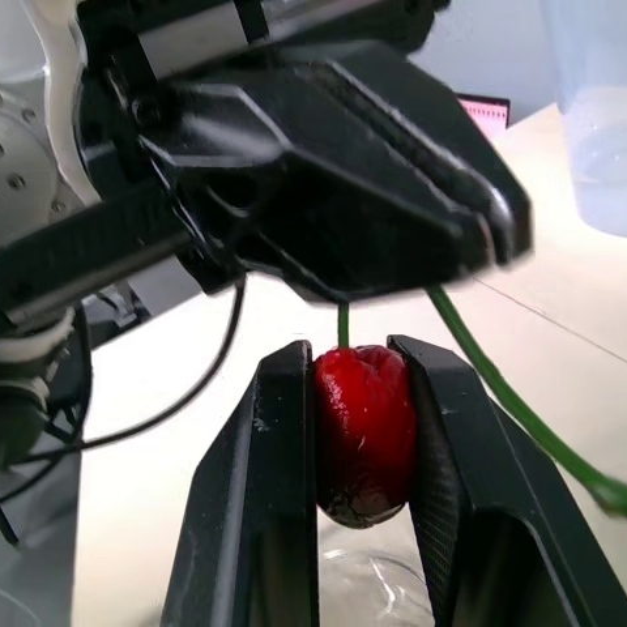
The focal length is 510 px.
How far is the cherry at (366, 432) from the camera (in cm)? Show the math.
Real size ≈ 2.7 cm
Endpoints: (364, 347), (369, 525)
Size in the image = √((369 - 364)² + (525 - 347)²) = 178 px
Depth = focal length · real size / size in the image = 510 · 2.7 / 178 = 7.7 cm
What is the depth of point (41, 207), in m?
0.181
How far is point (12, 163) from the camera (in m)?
0.167
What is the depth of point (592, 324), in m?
0.355
